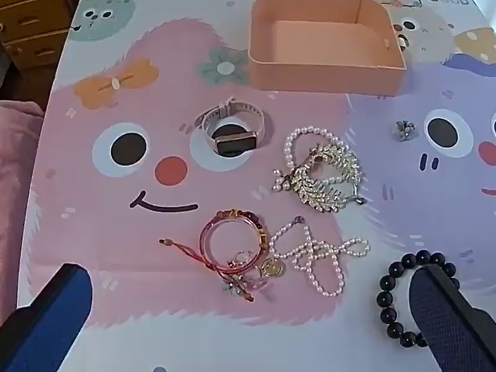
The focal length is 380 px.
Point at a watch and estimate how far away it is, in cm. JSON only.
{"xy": [229, 145], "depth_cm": 38.8}
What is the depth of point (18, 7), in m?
1.015
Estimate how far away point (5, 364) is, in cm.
6.1
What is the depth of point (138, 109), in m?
0.430
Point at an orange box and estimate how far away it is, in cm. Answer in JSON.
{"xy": [338, 45], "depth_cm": 46.8}
